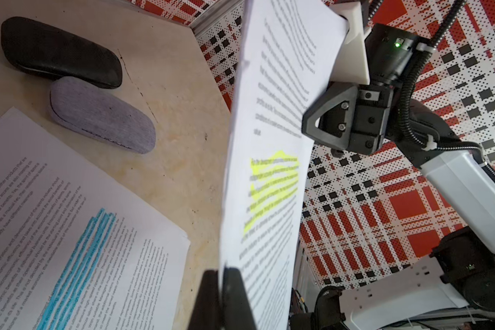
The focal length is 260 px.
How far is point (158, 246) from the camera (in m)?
0.378
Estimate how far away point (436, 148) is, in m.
0.307
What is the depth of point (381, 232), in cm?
75.2
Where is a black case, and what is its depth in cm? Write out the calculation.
Pixel: (44, 50)
Endpoints: (53, 79), (67, 32)
Apparent span = sqrt((67 - 53)**2 + (79 - 32)**2) = 49 px
Actual span ~ 6.3 cm
Depth = focal length * actual span / apparent span = 260 * 6.3 / 49 = 33.4 cm
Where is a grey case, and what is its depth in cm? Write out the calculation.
Pixel: (84, 109)
Endpoints: (49, 93), (155, 138)
Apparent span = sqrt((155 - 49)**2 + (138 - 93)**2) = 115 px
Actual span ~ 15.5 cm
Depth = focal length * actual span / apparent span = 260 * 15.5 / 115 = 35.0 cm
